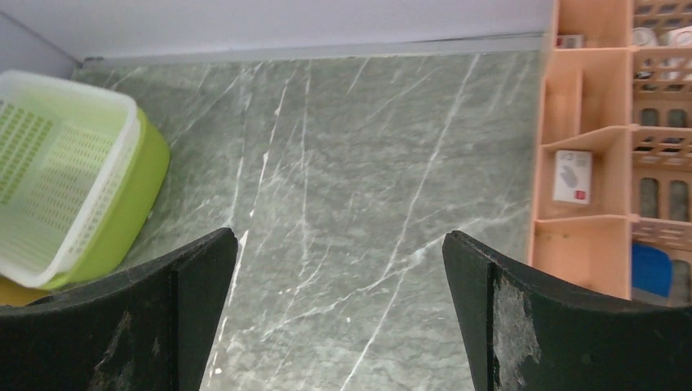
The white box at (570, 189) - right of the hand or not?
[A] Yes
[B] No
[A] Yes
If we only count the gripper's forward direction, how far is the white box at (570, 189) from the fingertips?
[A] 3.0 inches
[B] 1.7 inches
[C] 5.6 inches
[C] 5.6 inches
